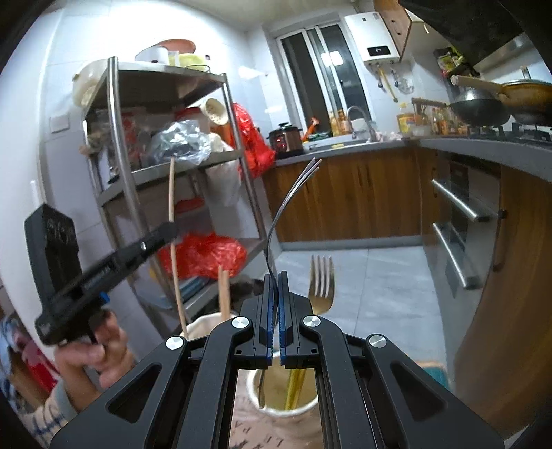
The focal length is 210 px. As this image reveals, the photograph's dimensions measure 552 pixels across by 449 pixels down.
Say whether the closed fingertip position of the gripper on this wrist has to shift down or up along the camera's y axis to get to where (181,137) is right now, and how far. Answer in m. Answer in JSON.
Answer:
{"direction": "up", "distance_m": 0.325}

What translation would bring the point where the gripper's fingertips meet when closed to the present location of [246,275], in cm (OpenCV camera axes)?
(-17.6, 23.4, 107.1)

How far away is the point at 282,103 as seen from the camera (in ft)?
5.909

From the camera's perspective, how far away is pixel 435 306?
32.08 inches

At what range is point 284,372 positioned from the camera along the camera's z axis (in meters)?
0.192

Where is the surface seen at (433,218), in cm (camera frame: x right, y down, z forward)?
(87.4, -5.6, 94.7)

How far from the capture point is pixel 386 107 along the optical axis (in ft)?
4.969

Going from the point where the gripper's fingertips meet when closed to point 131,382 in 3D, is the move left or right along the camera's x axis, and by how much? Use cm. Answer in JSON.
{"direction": "left", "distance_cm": 4.7}

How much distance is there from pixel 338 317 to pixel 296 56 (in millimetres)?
2444

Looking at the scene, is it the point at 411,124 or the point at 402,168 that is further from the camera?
the point at 411,124

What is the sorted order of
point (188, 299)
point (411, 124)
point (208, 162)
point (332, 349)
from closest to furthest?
point (332, 349) < point (188, 299) < point (208, 162) < point (411, 124)

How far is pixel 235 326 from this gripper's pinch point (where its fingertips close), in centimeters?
5.6

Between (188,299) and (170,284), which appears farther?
(188,299)

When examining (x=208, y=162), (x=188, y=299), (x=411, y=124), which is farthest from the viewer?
(x=411, y=124)

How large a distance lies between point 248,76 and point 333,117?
921 millimetres

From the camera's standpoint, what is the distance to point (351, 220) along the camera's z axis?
1.538 metres

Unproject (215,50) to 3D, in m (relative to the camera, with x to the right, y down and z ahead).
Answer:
(-0.494, -1.433, 1.207)

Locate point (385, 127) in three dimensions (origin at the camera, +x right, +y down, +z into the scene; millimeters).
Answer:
(990, -909, 1585)

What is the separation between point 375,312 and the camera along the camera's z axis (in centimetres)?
95.8

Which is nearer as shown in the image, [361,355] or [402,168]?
[361,355]

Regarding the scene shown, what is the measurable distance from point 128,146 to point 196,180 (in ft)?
1.767

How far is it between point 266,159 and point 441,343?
151.0 cm

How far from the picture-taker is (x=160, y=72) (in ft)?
1.616

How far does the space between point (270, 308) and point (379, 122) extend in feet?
6.717

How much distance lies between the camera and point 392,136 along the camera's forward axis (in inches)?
46.96

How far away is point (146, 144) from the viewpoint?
63.6 cm

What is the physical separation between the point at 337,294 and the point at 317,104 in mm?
1822
